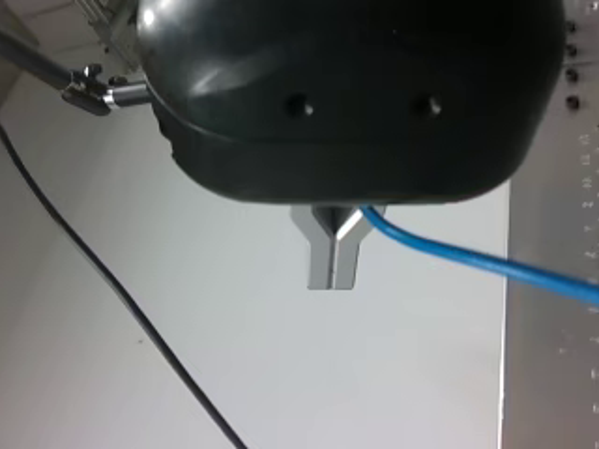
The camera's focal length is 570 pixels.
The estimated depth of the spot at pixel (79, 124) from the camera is 239.1 cm.
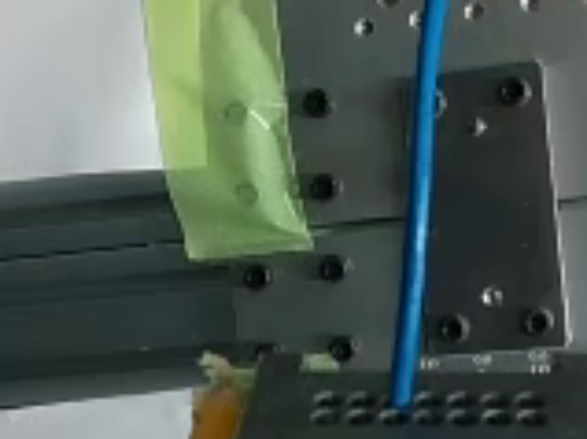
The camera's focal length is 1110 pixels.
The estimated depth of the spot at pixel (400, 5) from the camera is 39.5 cm.
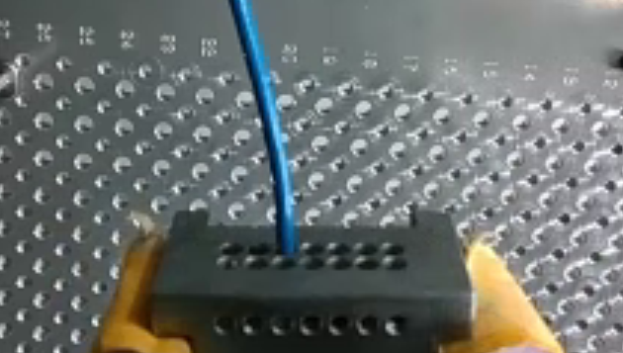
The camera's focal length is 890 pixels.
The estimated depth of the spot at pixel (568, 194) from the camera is 46.5 cm.
